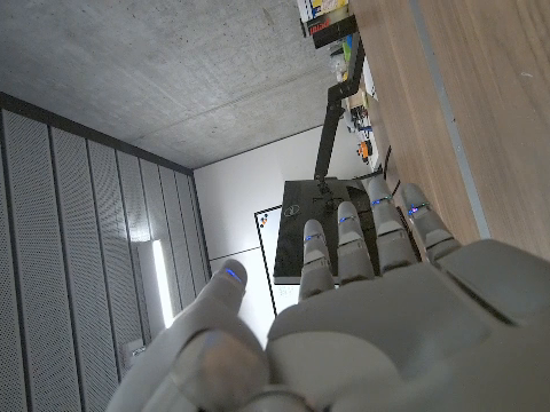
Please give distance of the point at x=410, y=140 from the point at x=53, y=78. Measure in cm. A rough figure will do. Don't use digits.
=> One hundred sixty-four centimetres
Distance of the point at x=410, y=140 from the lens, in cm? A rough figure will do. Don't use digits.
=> Thirty-eight centimetres
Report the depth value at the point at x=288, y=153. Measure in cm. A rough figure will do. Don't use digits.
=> Two hundred eighty centimetres
